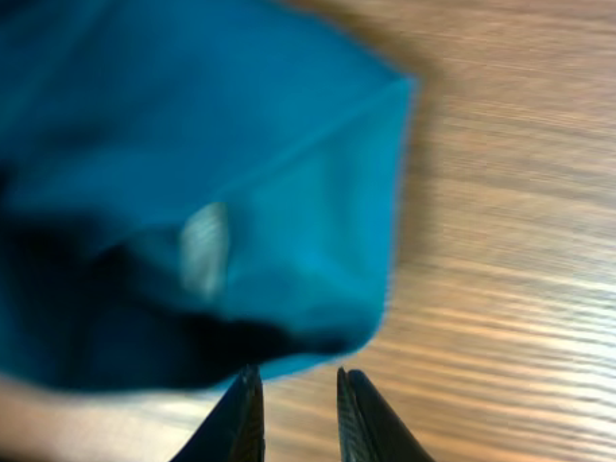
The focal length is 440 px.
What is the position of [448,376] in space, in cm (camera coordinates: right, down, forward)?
(7.1, 7.3, 21.9)

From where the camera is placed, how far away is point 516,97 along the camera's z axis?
16.2 centimetres

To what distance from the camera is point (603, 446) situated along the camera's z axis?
8.45 inches

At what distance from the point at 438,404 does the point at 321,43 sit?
0.606 feet

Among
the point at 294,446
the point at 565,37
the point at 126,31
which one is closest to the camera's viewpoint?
the point at 565,37

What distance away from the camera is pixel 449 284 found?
0.654 feet

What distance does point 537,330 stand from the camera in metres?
0.198

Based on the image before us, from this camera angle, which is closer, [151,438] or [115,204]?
[115,204]

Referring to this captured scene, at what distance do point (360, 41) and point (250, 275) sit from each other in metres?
0.116

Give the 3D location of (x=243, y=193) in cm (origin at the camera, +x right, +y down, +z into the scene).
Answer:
(-2.9, -1.7, 19.5)

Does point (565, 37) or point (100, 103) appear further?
point (100, 103)

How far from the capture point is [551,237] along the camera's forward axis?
0.591ft

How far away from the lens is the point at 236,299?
0.719ft

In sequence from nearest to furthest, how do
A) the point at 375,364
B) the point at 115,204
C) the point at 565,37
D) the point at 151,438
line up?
the point at 565,37 → the point at 115,204 → the point at 375,364 → the point at 151,438

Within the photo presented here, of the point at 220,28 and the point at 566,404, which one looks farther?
the point at 566,404

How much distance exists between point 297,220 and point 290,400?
0.382 feet

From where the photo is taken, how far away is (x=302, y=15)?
165 mm

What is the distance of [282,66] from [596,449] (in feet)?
0.775

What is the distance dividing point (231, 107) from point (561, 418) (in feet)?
0.705

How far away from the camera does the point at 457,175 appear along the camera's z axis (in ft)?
0.587

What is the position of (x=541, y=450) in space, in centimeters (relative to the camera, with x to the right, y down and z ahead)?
(12.1, 11.4, 22.4)

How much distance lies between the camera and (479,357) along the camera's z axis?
0.211 metres

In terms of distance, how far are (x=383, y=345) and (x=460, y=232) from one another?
72 mm
